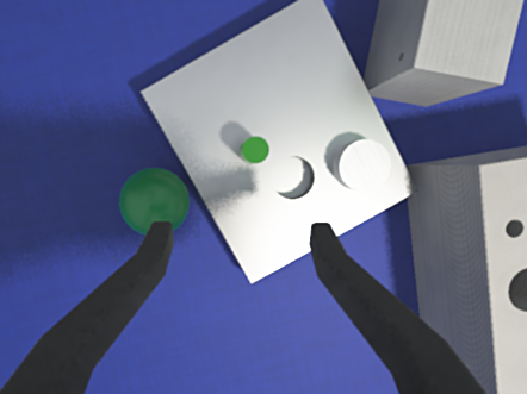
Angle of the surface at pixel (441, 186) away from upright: 0°
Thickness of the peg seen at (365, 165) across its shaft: 1 in
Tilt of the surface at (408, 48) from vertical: 1°
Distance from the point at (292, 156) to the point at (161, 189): 3 in
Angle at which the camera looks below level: 82°
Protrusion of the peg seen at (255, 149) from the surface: 1 in
